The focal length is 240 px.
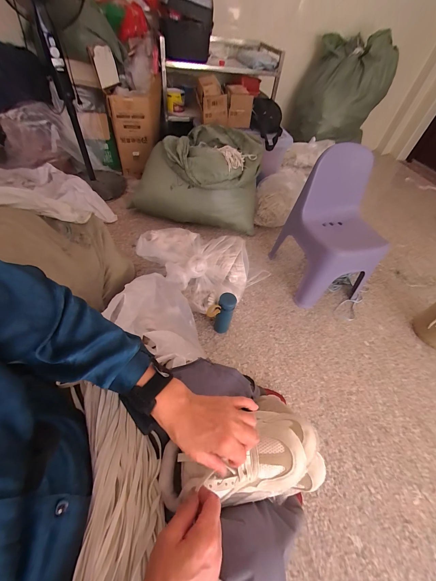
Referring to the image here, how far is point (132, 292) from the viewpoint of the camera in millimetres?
690

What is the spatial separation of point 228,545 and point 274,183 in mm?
1430

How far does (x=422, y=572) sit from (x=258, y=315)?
0.86 metres

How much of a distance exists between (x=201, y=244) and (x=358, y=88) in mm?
1463

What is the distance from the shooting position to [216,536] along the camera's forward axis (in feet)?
0.83

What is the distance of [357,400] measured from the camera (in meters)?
0.89

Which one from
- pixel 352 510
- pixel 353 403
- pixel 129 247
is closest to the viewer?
pixel 352 510

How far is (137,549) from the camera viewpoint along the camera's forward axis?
0.929ft

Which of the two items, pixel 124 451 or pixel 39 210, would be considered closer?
pixel 124 451

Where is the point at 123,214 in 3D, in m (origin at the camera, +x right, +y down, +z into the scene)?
(-0.576, -0.468, 1.444)

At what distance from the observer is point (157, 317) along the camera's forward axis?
0.84 m

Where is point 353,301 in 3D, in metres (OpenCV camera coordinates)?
(0.671, 0.053, 1.172)

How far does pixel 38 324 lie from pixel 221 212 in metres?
1.14

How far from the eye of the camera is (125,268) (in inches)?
34.23

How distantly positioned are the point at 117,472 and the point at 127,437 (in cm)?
4.5

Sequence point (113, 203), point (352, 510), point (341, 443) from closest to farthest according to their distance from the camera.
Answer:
point (352, 510) < point (341, 443) < point (113, 203)

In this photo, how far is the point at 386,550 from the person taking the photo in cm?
64.6

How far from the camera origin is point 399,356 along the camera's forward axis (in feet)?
3.33

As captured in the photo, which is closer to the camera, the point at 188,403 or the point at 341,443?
the point at 188,403

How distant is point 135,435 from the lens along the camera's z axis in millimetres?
370

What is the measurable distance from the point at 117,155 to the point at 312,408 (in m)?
1.89

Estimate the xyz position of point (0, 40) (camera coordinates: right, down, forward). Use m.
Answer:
(-1.446, -1.659, 1.567)

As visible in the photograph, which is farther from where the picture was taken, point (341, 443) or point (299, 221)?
point (299, 221)
